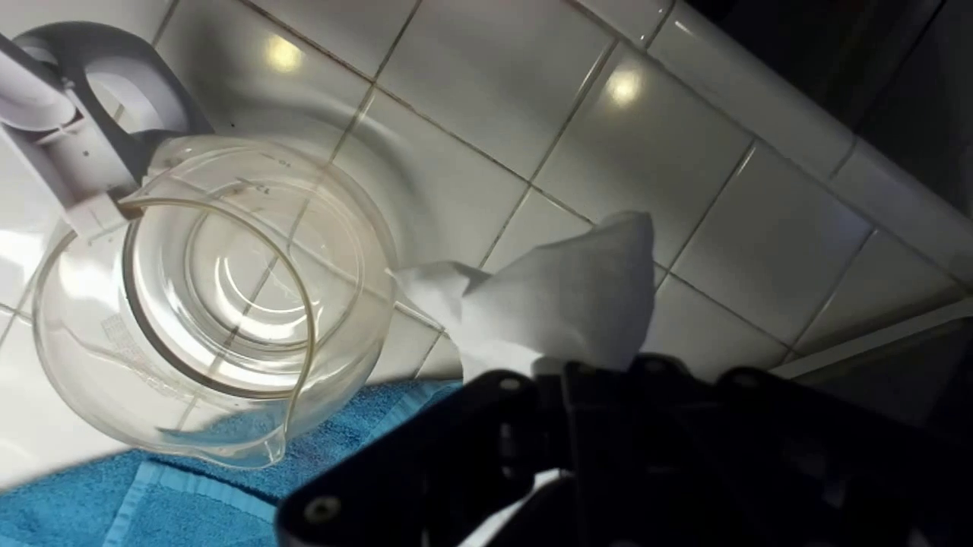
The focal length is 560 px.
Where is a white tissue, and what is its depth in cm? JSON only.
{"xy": [559, 308], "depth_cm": 15.2}
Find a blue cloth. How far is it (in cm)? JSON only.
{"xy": [140, 498], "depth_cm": 35.2}
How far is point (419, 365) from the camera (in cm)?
36.8
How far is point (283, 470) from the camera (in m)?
0.36
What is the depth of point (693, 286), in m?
0.38
